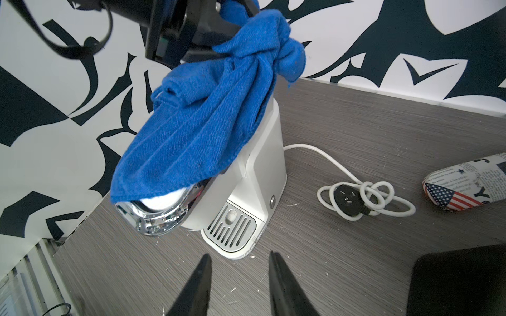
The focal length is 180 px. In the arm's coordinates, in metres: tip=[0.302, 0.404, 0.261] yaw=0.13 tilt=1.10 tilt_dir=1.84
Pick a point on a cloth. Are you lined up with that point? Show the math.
Cloth: pixel (196, 131)
Going straight down, the gripper lands at: (283, 283)
Offset right in the image ≈ -0.035 m
Offset up in the image ≈ 0.082 m
Image right, in the arm's axes = (cos(yaw), sin(yaw)) = (cos(0.13), sin(0.13)) = (0.992, 0.130)
Image up, in the arm's axes = (-sin(yaw), cos(yaw)) = (-0.130, 0.992)
Move = offset right · image right + offset up · image up = -0.035 · (0.992, 0.130) + 0.082 · (-0.130, 0.992) = (-0.045, 0.077) m
New position = tip + move = (0.302, 0.404) + (-0.045, 0.077) = (0.257, 0.481) m
Distance to move = √((-0.045)² + 0.077²) = 0.089 m
Lined up (within 0.02 m)? 0.089 ≥ 0.02, so no
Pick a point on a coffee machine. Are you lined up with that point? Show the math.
Coffee machine: pixel (262, 163)
Going straight down, the gripper lands at: (283, 283)
Offset right in the image ≈ 0.001 m
Offset up in the image ≈ 0.109 m
Image right, in the arm's axes = (cos(yaw), sin(yaw)) = (cos(0.13), sin(0.13)) = (0.992, 0.130)
Image up, in the arm's axes = (-sin(yaw), cos(yaw)) = (-0.130, 0.992)
Move = offset right · image right + offset up · image up = 0.001 · (0.992, 0.130) + 0.109 · (-0.130, 0.992) = (-0.013, 0.108) m
New position = tip + move = (0.302, 0.404) + (-0.013, 0.108) = (0.289, 0.512) m
Distance to move = √((-0.013)² + 0.108²) = 0.109 m
Lined up (within 0.02 m)? 0.109 ≥ 0.02, so no
